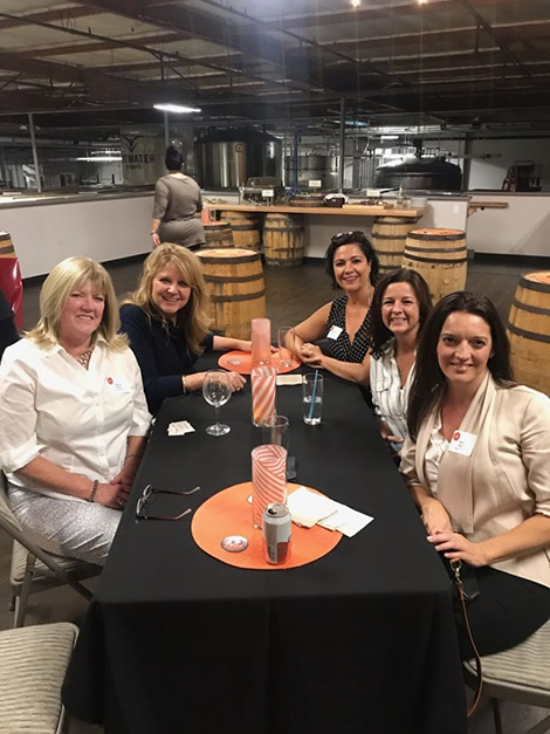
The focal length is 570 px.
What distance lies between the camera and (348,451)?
5.88 ft

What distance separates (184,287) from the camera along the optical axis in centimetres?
242

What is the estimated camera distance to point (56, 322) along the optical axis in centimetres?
189

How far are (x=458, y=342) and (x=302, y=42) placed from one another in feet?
25.2

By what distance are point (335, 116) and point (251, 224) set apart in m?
5.71

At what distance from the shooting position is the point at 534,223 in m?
8.80

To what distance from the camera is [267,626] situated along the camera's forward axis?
119 centimetres

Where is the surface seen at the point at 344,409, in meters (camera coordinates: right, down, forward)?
(0.26, 0.16, 2.14)

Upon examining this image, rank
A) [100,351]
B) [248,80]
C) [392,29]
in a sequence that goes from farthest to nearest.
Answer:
1. [248,80]
2. [392,29]
3. [100,351]

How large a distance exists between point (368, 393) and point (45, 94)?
11839 mm

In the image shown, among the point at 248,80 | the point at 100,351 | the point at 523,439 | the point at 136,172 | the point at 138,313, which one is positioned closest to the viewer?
the point at 523,439

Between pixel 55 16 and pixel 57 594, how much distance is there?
677cm

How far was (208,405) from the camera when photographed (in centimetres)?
218

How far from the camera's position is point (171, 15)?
19.4 ft

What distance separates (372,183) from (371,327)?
14.9 metres

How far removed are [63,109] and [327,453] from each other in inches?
467

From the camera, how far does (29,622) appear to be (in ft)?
7.01

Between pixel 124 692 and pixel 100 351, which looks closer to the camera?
pixel 124 692

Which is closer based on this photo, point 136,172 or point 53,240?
point 53,240

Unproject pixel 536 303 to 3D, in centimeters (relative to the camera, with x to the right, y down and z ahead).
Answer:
(149, -36, 323)

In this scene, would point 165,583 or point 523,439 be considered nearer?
point 165,583

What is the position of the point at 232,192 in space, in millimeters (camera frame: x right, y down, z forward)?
(-768, -3134, 10172)

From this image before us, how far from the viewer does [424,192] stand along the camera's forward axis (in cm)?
865
